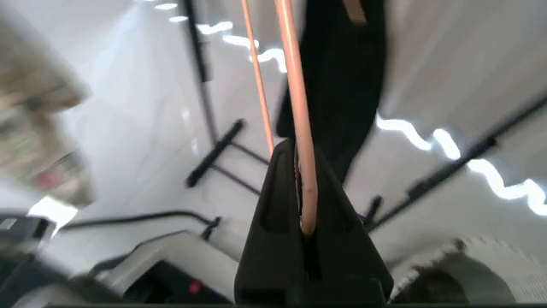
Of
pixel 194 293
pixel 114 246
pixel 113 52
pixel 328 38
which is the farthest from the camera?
pixel 113 52

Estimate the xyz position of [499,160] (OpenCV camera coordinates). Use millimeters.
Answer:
(954, 26, 1140)

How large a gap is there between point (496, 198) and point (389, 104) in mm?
637

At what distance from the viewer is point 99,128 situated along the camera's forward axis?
1.300 metres

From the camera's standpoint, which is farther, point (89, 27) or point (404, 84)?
point (89, 27)

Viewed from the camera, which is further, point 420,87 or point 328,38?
point 420,87

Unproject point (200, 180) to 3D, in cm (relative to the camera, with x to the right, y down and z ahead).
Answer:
(-32.1, 11.6, 123.6)

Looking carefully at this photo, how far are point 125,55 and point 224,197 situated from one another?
1.001 metres

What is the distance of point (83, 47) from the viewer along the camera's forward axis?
1.505 m

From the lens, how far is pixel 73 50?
1.483 metres

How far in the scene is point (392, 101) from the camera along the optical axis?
1.246 meters

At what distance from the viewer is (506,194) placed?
122.8cm

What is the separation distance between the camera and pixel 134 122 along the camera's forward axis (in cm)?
134.1

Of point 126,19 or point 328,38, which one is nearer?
point 328,38

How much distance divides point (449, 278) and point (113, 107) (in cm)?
160.9

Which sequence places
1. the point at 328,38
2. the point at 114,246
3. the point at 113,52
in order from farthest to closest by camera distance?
the point at 113,52 > the point at 114,246 > the point at 328,38

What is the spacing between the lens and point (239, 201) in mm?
1205

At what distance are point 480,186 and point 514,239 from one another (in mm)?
253

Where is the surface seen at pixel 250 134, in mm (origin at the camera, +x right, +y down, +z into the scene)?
(-104, -96, 1359)

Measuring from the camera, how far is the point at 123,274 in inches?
30.84

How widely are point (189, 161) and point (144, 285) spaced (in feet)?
1.941

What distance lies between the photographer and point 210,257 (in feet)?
2.740

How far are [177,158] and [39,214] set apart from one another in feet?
1.865
